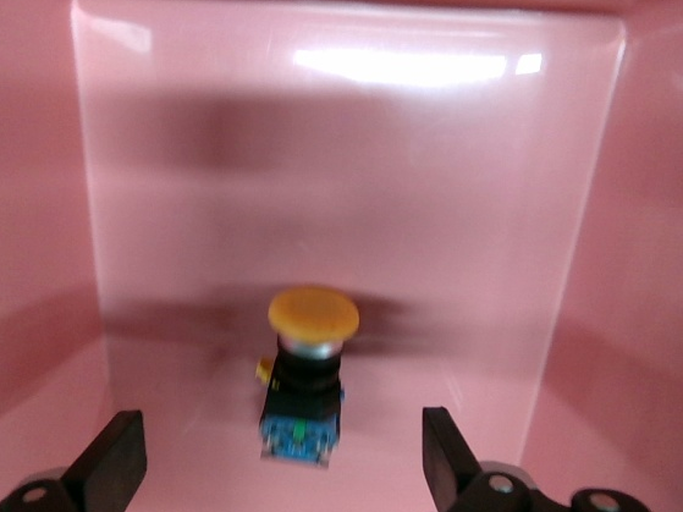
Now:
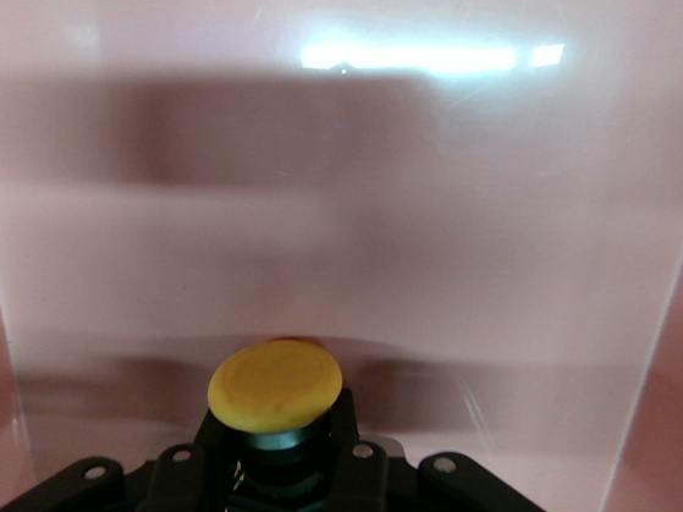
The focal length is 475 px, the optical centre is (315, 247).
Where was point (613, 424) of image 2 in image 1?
[540, 349]
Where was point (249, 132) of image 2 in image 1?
[281, 136]
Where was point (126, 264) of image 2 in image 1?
[190, 229]
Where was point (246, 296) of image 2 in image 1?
[275, 252]
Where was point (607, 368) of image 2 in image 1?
[534, 307]
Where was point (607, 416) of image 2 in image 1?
[536, 343]
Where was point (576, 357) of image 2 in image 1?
[511, 298]
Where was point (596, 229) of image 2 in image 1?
[522, 205]
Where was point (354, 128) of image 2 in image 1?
[354, 134]
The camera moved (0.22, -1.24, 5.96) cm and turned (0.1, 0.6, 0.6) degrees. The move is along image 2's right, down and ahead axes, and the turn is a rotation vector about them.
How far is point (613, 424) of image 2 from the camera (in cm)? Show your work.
Same point in image 1: (540, 349)
Lens distortion: small
With the camera's turn undone = (540, 349) rotated by (-0.1, -0.6, -0.6) degrees = (535, 347)
Disparity in x = 535 − 613 = -78 px
Pixels from centre = 535 − 315 = 220 px
Depth = (focal length × move right − pixels from centre × move ahead) ÷ disparity = (475 × 0.22 − 220 × 5.96) ÷ (-78) = (104.5 − 1311.2) ÷ (-78) = -1206.7 ÷ (-78) = 15.5 cm
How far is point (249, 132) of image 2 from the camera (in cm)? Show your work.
Same point in image 1: (281, 136)
Lens distortion: small
With the camera's turn undone = (281, 136) rotated by (-0.1, -0.6, -0.6) degrees = (275, 137)
Disparity in x = 275 − 249 = 26 px
Pixels from centre = 275 − 315 = -40 px
Depth = (focal length × move right − pixels from centre × move ahead) ÷ disparity = (475 × 0.22 − (-40) × 5.96) ÷ 26 = (104.5 − (-238.4)) ÷ 26 = 342.9 ÷ 26 = 13.2 cm
